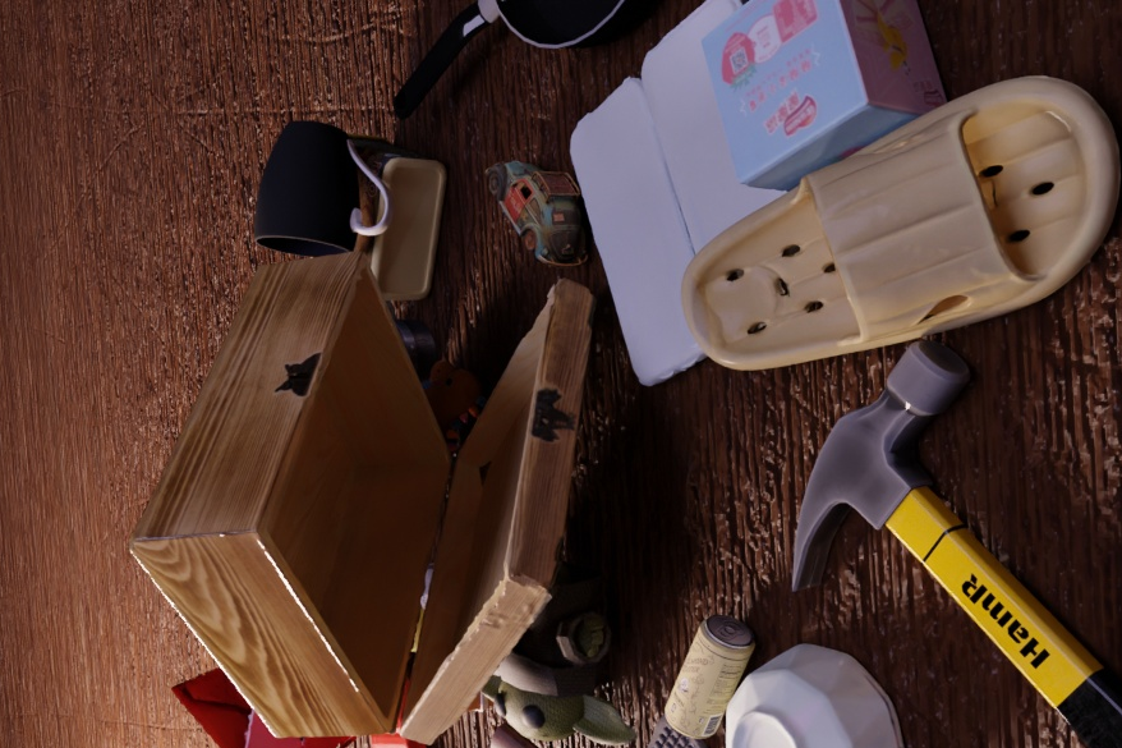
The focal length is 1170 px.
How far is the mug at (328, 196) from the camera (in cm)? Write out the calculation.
Opposite edges: (256, 201), (388, 200)
Physical size: about 11.0 cm
Size in the image = sqrt((388 - 256)^2 + (201 - 200)^2) = 132 px
Distance from the camera = focal length * physical size / size in the image = 1170 * 11.0 / 132 = 97.5 cm
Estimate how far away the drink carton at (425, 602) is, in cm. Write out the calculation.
Opposite edges: (428, 567), (477, 708)
Physical size: about 13.1 cm
Size in the image = sqrt((477 - 428)^2 + (708 - 567)^2) = 149 px
Distance from the camera = focal length * physical size / size in the image = 1170 * 13.1 / 149 = 102.9 cm
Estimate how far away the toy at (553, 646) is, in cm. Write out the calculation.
Opposite edges: (560, 568), (560, 740)
Physical size: about 13.2 cm
Size in the image = 740 - 568 = 172 px
Distance from the camera = focal length * physical size / size in the image = 1170 * 13.2 / 172 = 89.8 cm
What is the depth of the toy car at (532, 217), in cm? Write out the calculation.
Opposite edges: (513, 160), (580, 264)
Physical size: about 9.2 cm
Size in the image = sqrt((580 - 513)^2 + (264 - 160)^2) = 124 px
Distance from the camera = focal length * physical size / size in the image = 1170 * 9.2 / 124 = 86.8 cm
